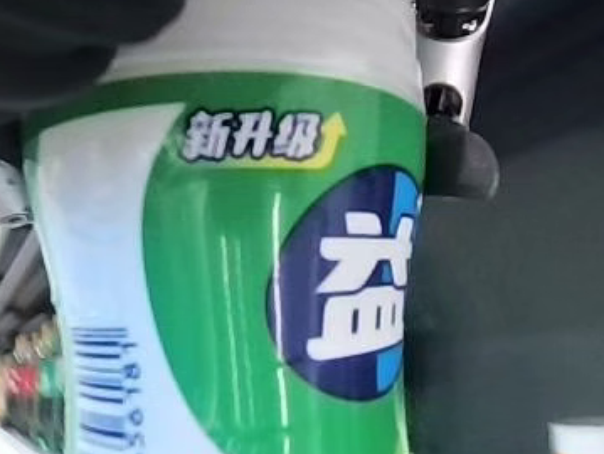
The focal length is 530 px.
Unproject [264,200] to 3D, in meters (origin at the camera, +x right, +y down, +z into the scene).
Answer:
(-0.005, -0.003, 0.065)

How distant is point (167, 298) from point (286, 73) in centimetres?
3.1

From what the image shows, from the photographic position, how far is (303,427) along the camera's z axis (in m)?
0.068

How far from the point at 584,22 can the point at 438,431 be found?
372 mm

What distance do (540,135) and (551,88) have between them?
0.040 m

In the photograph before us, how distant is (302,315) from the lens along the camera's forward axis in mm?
67

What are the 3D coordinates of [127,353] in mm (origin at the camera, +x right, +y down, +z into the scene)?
(-22, 16, 67)

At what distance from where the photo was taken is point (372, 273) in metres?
0.072

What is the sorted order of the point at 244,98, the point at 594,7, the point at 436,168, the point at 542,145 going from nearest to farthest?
the point at 244,98, the point at 436,168, the point at 594,7, the point at 542,145

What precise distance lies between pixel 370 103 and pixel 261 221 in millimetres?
21

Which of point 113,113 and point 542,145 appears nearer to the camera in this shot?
point 113,113

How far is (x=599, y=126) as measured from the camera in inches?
16.53

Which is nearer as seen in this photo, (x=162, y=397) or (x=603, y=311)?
(x=162, y=397)

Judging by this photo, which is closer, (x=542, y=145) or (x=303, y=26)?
(x=303, y=26)

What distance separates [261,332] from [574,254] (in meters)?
0.424

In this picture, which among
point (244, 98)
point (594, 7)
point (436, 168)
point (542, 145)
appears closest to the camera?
point (244, 98)

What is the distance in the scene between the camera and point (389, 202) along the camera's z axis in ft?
0.238

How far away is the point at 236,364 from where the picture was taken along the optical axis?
6.6 centimetres

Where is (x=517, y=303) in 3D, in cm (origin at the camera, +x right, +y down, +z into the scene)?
(18.6, 6.6, 46.2)

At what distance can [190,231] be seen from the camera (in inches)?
2.54

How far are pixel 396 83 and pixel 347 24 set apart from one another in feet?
0.035

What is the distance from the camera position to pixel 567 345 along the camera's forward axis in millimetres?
423

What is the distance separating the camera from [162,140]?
6.4 centimetres
